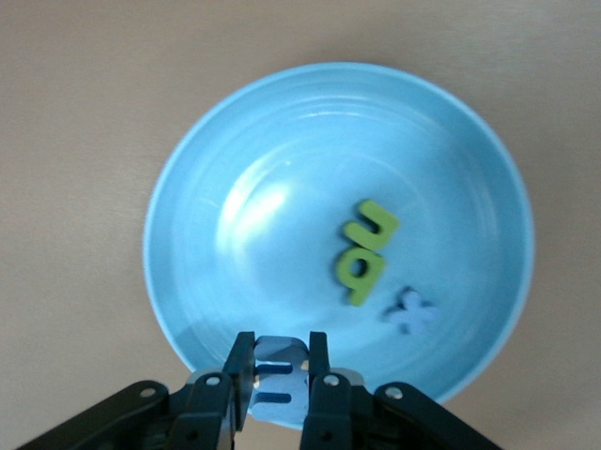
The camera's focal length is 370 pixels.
Find which of the point at (150,363) and the point at (38,37) lies farther from the camera. the point at (150,363)
Find which of the point at (448,198) and the point at (247,382) lies farther from the camera. the point at (448,198)
Find which of the point at (280,307) and the point at (319,383) lies farther from the camera. the point at (280,307)
What's the length of the vector from the point at (150,363) to the point at (247,382) (metres)? No need to be exact. 0.12m
I want to know how far the point at (99,141) is from the camera. Answer in metres. No need to be exact. 0.20m
